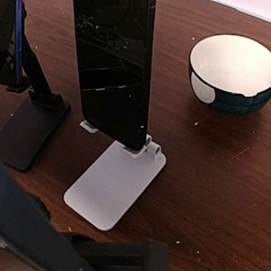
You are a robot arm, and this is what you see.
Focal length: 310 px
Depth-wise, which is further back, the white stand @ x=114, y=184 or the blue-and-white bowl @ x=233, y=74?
the blue-and-white bowl
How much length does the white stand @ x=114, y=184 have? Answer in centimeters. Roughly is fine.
roughly 11 centimeters
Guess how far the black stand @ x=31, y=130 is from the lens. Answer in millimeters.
roughly 381 millimeters
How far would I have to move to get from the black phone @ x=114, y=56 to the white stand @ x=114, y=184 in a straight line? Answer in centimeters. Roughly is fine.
roughly 16 centimeters
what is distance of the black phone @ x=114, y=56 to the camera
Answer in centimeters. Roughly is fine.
roughly 22 centimeters
